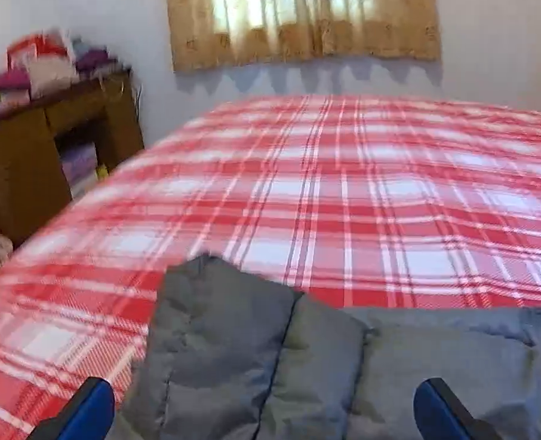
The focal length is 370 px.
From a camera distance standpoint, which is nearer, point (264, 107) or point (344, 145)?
point (344, 145)

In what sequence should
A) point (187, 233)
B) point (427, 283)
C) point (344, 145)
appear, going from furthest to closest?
point (344, 145) → point (187, 233) → point (427, 283)

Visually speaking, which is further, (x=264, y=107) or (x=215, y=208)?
(x=264, y=107)

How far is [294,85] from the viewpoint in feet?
6.341

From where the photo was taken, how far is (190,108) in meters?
2.098

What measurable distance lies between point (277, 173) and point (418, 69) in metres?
1.634

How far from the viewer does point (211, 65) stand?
6.257 ft

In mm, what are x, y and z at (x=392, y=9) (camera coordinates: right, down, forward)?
(618, -1108, 1597)

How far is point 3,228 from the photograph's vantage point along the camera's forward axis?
135.0 cm

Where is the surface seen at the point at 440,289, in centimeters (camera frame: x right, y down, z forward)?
(13.9, 5.3, 27.2)

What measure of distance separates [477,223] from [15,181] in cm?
154.0

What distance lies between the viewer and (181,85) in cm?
203.7

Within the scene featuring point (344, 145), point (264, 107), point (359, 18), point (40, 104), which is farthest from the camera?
point (359, 18)

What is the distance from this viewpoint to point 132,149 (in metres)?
2.080

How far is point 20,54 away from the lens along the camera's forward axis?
156.0cm

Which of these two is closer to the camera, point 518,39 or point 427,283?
point 427,283

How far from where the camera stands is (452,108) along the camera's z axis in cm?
93.9

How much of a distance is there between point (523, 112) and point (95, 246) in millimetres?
1177

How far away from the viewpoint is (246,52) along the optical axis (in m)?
1.844

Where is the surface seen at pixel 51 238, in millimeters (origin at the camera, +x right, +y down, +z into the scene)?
(-296, 16, 434)

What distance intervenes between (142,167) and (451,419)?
0.659 metres

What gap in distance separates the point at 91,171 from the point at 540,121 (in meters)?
1.988

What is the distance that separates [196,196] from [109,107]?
168.1cm
